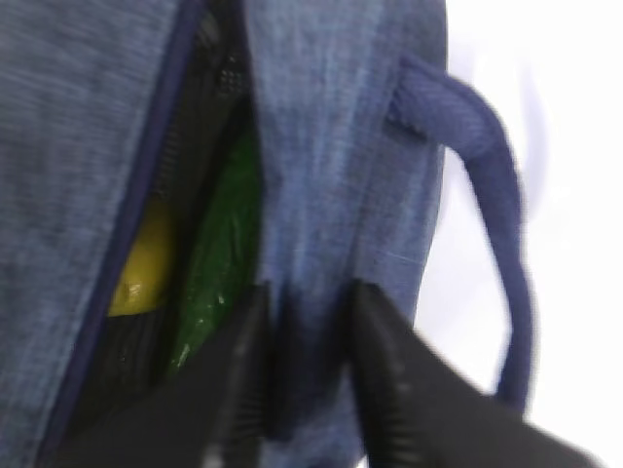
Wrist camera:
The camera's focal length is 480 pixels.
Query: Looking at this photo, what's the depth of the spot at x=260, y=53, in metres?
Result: The camera is 0.103 m from the spot at x=260, y=53.
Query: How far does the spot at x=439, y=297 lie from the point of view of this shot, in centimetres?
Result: Around 27.2 cm.
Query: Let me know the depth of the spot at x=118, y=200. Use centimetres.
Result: Close to 15.0 cm.
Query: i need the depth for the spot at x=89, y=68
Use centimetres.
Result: The spot at x=89, y=68 sits about 14.5 cm away.
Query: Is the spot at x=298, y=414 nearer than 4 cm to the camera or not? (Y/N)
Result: N.
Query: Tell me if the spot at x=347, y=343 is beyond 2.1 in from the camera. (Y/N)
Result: Y.
